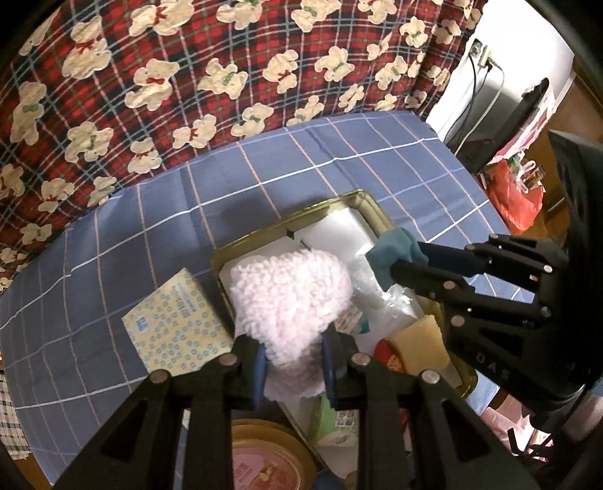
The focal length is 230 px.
- How much distance separates the camera from the surface at (466, 233)? Use cm. Digits only.
= 31.4
- Q: distance between the surface at (280, 177) and the surface at (143, 104)? Use cm. Digits only.
= 22.3
- What's the depth to the surface at (280, 177)? Use cm. Digits only.
= 32.0
- Which is nearer to the camera, would you say: the surface at (143, 104) or the surface at (238, 350)?
= surface at (238, 350)
- Looking at this photo, what's the depth of the surface at (260, 124)? Use cm. Digits only.
= 34.2
